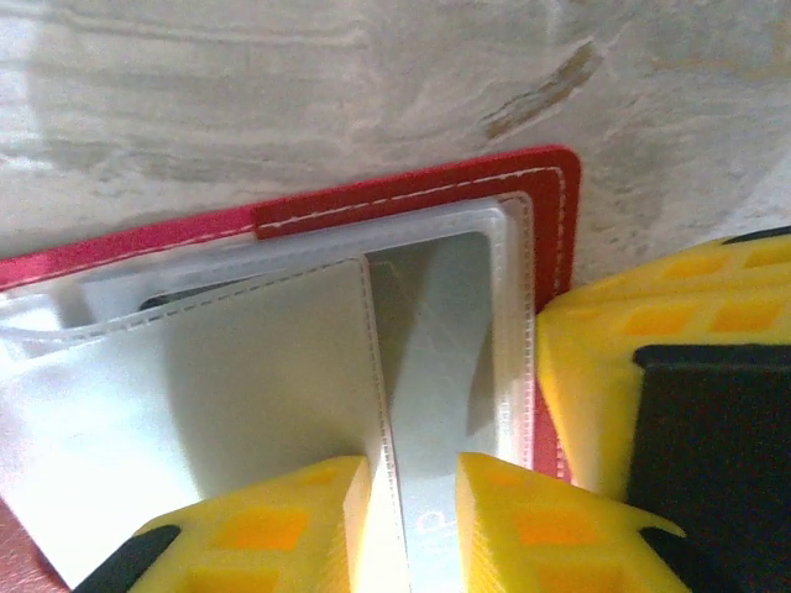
Measure the sideways offset of the red cover at (545, 172) from the jaws.
=> Right: 2.5 centimetres.
Suppose you drive the end effector forward by 1 centimetre. Would you still come up short of the red cover at (545, 172)?
=> Yes.
How far is the red cover at (545, 172) from the tool's pointing line, up or down, in the wrist camera image?
=> Up: 5.4 centimetres.
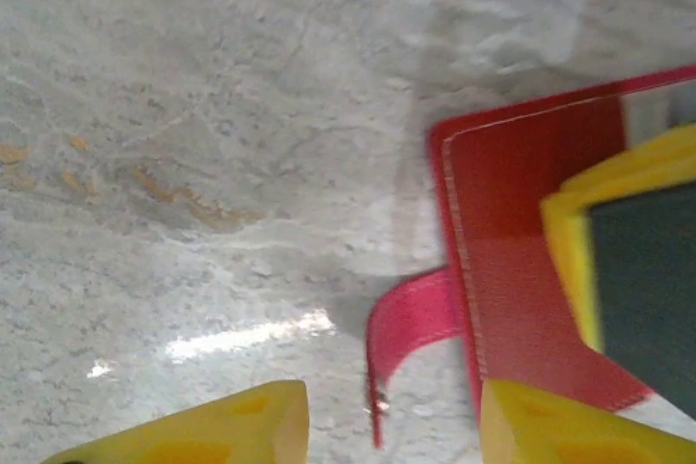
Measure the sideways offset of the red cover at (499, 159) from the jaws.
=> Right: 2.9 centimetres.
Suppose you drive the end effector forward by 4.5 centimetres. Would you still come up short of the red cover at (499, 159)?
=> Yes.
How far is the red cover at (499, 159) from the tool's pointing line, up or down, in the wrist camera image?
=> Up: 1.7 centimetres.
